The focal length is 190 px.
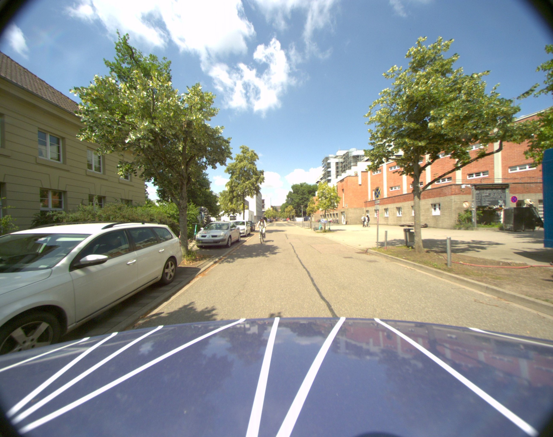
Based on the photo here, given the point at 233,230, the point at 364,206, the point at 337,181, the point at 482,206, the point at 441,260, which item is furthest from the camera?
the point at 337,181

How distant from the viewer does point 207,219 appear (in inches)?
961

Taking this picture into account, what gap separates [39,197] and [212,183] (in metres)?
19.3

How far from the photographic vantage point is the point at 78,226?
8.17 meters

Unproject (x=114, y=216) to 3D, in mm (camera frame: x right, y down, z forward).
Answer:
(-7694, -210, 9178)

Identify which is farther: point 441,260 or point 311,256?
point 311,256

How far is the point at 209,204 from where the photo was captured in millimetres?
28013

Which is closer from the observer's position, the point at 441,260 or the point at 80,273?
the point at 80,273

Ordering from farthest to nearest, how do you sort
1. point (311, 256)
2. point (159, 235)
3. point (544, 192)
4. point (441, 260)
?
1. point (311, 256)
2. point (441, 260)
3. point (544, 192)
4. point (159, 235)

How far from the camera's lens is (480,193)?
53.3 feet

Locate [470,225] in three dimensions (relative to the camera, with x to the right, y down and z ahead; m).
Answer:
(16.56, 0.41, 16.64)

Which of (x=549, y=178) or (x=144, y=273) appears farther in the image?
(x=549, y=178)

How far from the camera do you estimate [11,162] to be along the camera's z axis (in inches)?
356

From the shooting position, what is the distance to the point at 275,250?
1040 centimetres

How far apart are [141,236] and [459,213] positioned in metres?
23.8

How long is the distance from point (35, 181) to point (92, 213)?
4.72 m

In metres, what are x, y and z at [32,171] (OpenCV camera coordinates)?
(-12.42, -2.48, 9.83)

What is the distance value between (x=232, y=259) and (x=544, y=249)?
9469 millimetres

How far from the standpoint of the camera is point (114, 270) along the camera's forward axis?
120 inches

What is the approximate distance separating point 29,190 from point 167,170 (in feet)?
30.3

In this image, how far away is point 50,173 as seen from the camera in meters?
10.7

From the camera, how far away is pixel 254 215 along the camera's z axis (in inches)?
2845

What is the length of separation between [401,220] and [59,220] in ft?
99.6
